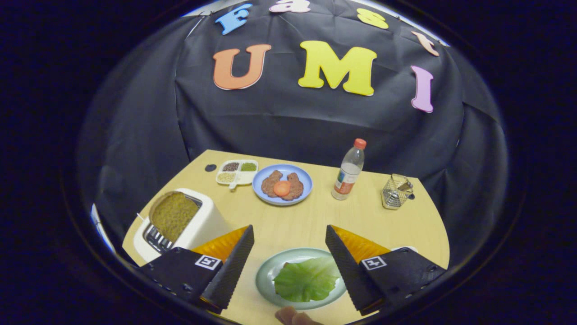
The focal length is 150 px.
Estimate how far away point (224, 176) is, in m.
0.500
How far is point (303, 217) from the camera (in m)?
0.394
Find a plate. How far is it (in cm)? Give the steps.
Pixel: (285, 168)
Edges: (252, 185), (312, 185)
Span in the image = 312 − 252 = 60 px
True span ≈ 20.5 cm
Distance from the camera = focal length × true span ÷ span in the image = 150 × 20.5 ÷ 60 = 51.2 cm
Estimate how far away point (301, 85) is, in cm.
57.5
